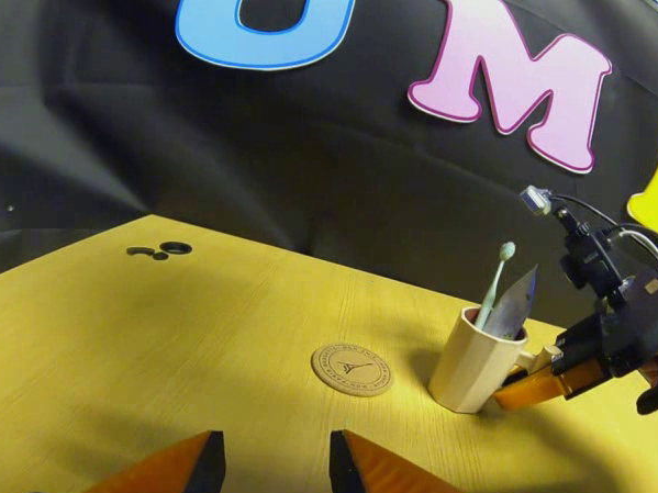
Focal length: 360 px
Could you check if the surface at 500,349 is closer to the camera than 5.7 inches? True or false? -> false
What's the camera's distance to the table at 77,371 (inches)? Tell me briefly. -> I'd estimate 8.7 inches.
Distance of the surface at 417,73 from the lens (inches)? Tell me briefly. -> 18.8 inches, roughly.
The surface at 270,43 vs the surface at 145,192: is the first one farther from the camera? True or false? -> false
